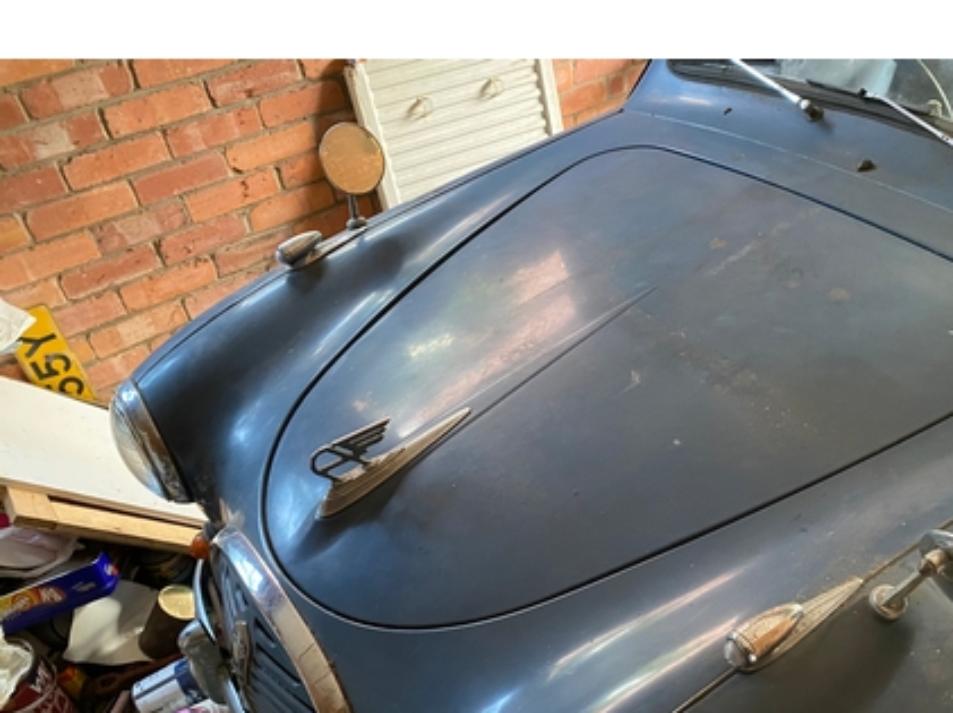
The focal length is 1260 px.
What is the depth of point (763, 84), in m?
2.040
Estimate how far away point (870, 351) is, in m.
1.617
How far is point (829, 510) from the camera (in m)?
1.444
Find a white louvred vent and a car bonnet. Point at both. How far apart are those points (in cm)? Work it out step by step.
White louvred vent: at (451, 116), depth ≈ 313.2 cm
Car bonnet: at (625, 385), depth ≈ 163.2 cm
Difference in the image plane ≈ 86.5 cm
Depth difference = 313.2 − 163.2 = 150.0 cm
Distance = √(difference in the image plane² + depth difference²) = √(86.5² + 150.0²) = 173.2 cm
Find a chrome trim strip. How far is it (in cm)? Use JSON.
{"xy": [306, 668], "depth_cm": 147.0}
